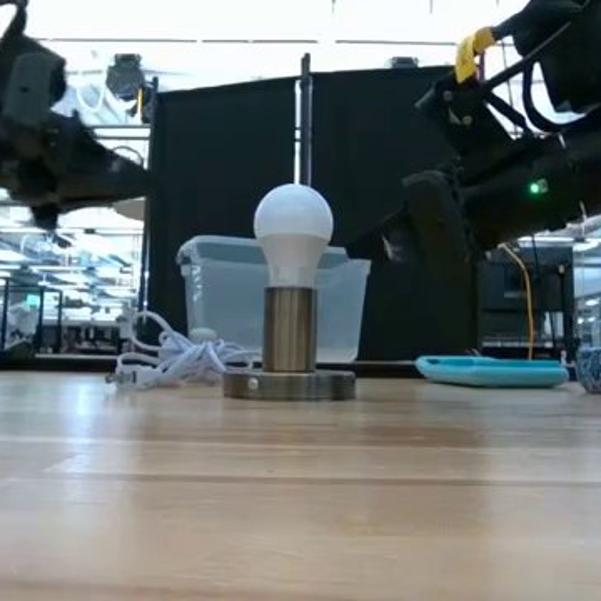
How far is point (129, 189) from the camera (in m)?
0.411
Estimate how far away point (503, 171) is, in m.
0.330
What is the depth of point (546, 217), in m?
0.325
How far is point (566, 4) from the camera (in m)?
0.304
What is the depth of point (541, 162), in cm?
31.8
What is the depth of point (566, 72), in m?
0.311
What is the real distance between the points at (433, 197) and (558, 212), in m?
0.092
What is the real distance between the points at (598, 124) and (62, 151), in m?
0.337
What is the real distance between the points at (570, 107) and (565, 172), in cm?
6.0
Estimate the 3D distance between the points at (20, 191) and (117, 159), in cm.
7.3
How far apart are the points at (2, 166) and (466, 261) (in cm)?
30.7
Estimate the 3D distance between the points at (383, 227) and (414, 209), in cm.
9.1
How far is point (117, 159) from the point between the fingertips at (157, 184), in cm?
3.5
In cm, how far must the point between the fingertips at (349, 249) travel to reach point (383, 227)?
3.8
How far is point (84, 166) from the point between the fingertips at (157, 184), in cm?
5.5
